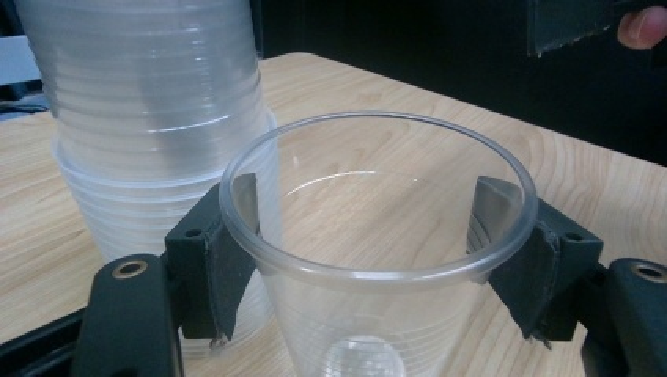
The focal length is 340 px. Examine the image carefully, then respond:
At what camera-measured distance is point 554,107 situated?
3.051 feet

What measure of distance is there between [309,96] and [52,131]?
0.802ft

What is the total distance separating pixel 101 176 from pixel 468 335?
0.166m

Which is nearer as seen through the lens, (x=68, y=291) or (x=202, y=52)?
(x=202, y=52)

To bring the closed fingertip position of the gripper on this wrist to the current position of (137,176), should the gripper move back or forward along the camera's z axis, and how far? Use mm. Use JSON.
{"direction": "back", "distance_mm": 19}

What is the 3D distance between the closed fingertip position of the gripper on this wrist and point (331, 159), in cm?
2.6

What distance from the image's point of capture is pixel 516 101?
3.301ft

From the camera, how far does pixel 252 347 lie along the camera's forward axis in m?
0.153

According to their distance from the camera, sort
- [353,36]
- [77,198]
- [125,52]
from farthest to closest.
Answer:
[353,36] > [77,198] > [125,52]

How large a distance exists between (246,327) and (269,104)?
268mm

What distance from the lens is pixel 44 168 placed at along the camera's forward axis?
0.818ft

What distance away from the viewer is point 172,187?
9.7 centimetres

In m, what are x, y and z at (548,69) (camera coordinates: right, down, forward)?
(0.581, -0.323, 0.918)

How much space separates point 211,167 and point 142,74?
2.8 cm

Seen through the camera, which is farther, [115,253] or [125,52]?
[115,253]

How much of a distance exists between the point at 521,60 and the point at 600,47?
0.595 feet

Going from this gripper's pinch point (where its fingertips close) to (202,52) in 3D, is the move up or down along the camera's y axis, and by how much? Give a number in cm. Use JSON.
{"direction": "up", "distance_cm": 4.4}

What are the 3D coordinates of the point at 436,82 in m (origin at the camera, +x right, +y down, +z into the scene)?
(0.358, -0.372, 1.188)

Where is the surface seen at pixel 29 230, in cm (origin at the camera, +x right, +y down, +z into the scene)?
(-18.0, 2.4, 20.0)

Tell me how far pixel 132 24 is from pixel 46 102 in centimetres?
202.0

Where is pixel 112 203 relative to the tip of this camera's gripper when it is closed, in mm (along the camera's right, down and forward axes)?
(-75, -3, -14)

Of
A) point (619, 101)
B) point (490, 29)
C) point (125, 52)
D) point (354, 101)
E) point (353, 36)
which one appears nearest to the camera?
point (125, 52)

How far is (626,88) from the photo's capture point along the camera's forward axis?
0.792m

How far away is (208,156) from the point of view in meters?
0.101

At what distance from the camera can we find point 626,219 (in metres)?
0.252

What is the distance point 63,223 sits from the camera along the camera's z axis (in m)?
0.206

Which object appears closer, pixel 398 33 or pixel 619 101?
pixel 619 101
